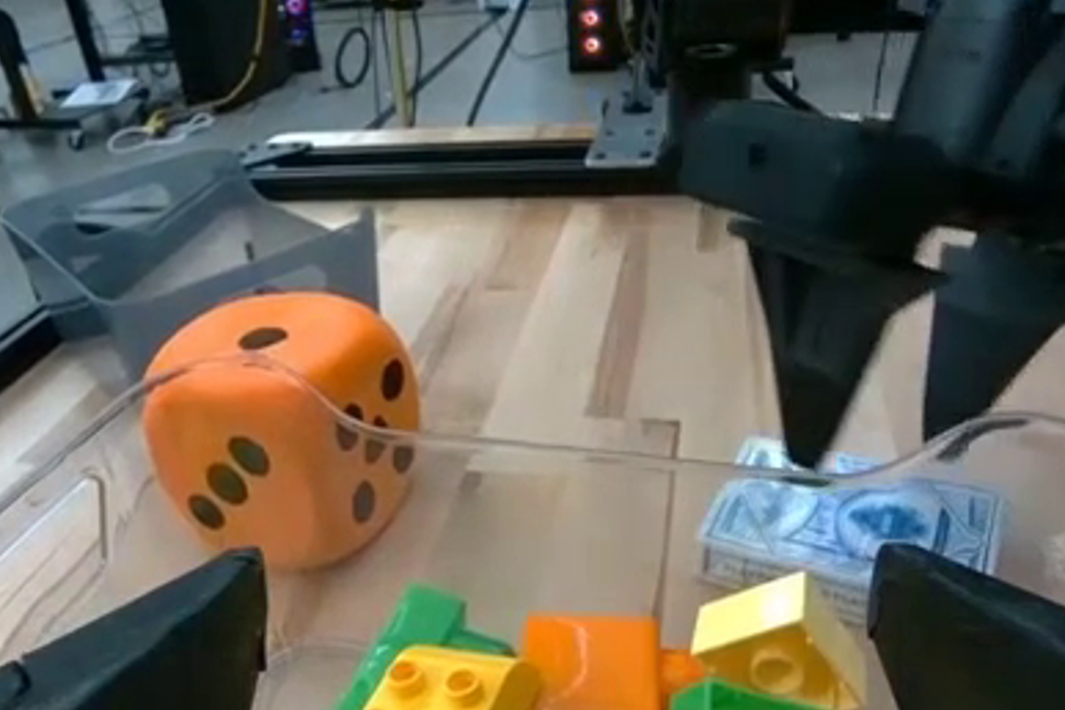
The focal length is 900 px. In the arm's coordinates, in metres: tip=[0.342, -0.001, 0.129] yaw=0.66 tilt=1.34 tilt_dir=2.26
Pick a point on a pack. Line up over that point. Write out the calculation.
Pack: pixel (857, 515)
Spot straight below the gripper: below the picture
Error right in the picture ≈ 0.105 m
Error up in the picture ≈ 0.164 m
Picture right, in the arm's axes = (cos(yaw), sin(yaw)) = (cos(0.66), sin(0.66)) = (0.790, 0.613)
Picture up, in the arm's axes = (-sin(yaw), cos(yaw)) = (-0.613, 0.790)
Move = error right × picture right + error up × picture up = 0.105 × (0.790, 0.613) + 0.164 × (-0.613, 0.790) = (-0.018, 0.194) m
Target = tip + move = (0.342, -0.001) + (-0.018, 0.194) = (0.324, 0.193) m
Length of the move = √((-0.018)² + 0.194²) = 0.195 m
Already lined up (within 0.02 m)? 0.195 ≥ 0.02, so no
